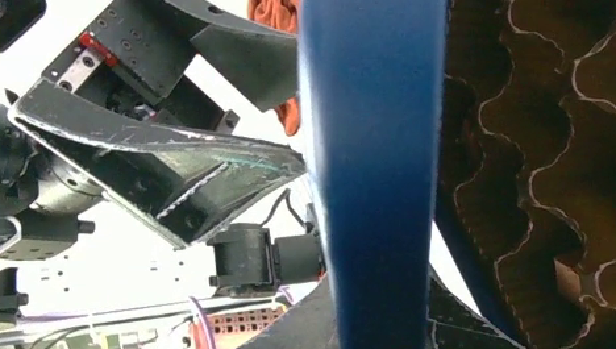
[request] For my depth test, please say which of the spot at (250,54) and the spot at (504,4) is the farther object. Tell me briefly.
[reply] The spot at (250,54) is further.
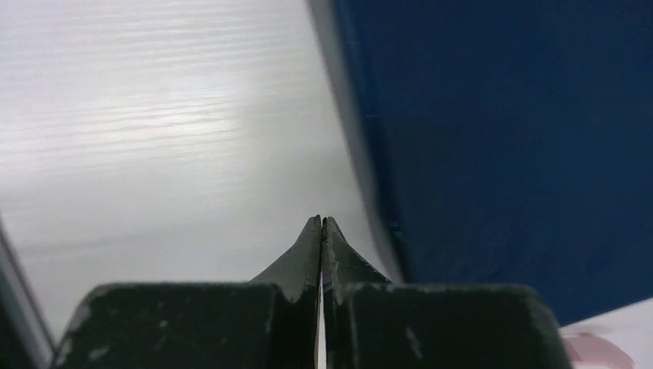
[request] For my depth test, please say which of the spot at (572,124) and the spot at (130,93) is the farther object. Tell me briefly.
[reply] The spot at (572,124) is further.
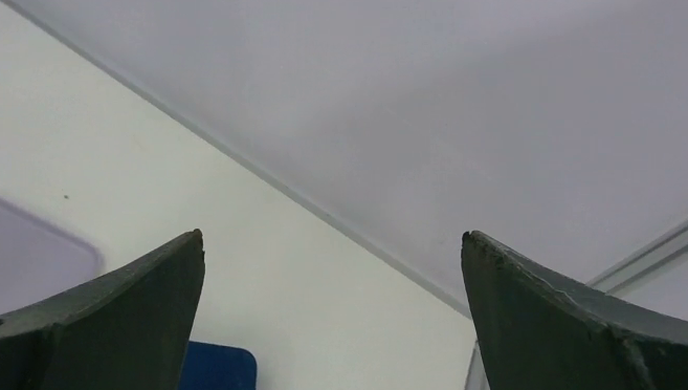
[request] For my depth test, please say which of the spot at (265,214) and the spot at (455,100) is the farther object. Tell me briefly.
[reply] The spot at (265,214) is further.
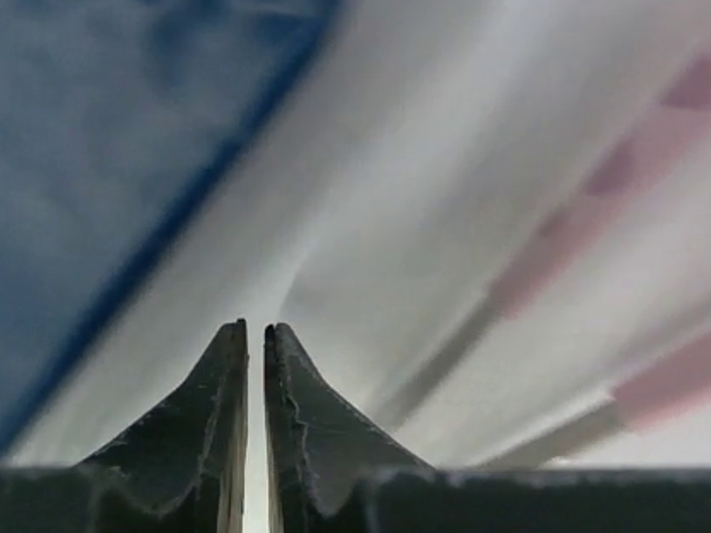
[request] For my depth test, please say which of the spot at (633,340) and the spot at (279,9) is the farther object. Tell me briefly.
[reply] The spot at (633,340) is further.
